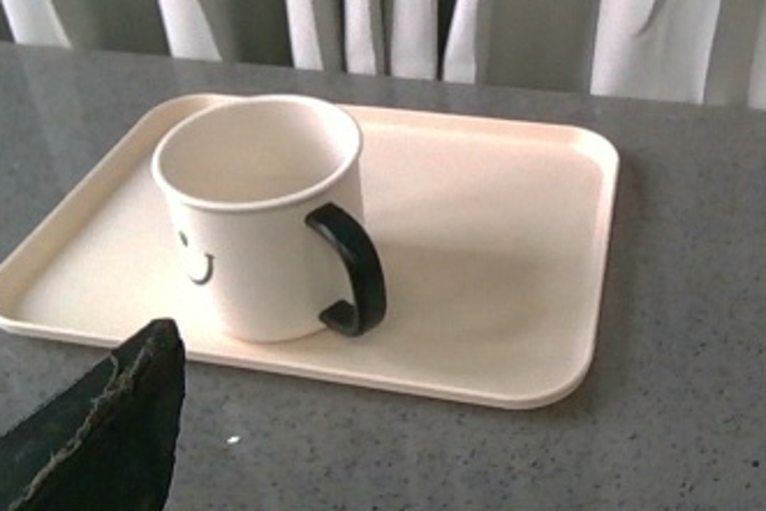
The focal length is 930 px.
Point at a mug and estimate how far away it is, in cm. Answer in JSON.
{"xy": [255, 174], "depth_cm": 46.9}
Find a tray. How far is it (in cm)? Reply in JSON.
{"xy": [487, 209], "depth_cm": 52.8}
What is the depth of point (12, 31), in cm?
74.3
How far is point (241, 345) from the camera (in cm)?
43.5
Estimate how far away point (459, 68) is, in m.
0.653
